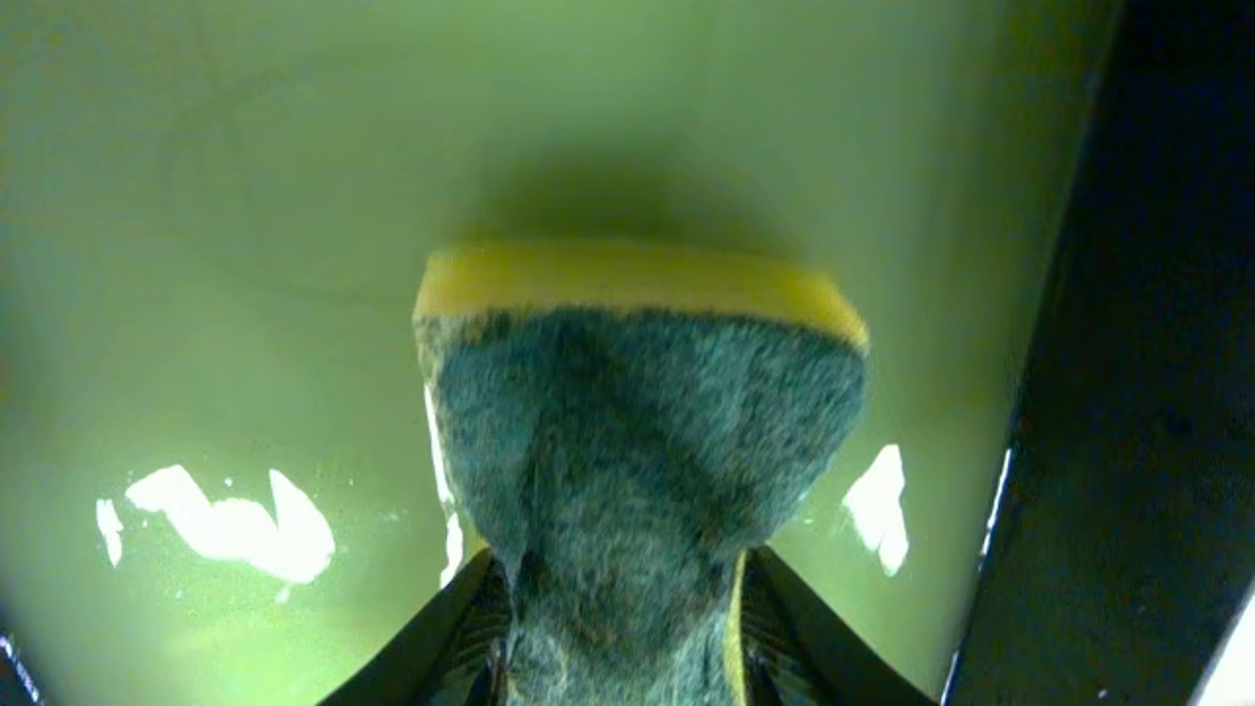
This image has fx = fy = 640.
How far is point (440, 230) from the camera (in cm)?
8.8
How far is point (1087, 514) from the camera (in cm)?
9.2
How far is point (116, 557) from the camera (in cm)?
10.6
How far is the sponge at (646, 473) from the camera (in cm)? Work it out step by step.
True size ≈ 5.2 cm
Endpoints: (440, 473), (822, 473)
Size in the image = 822 − 440 = 382 px
Depth = focal length × true size / size in the image = 640 × 5.2 / 382 = 8.7 cm
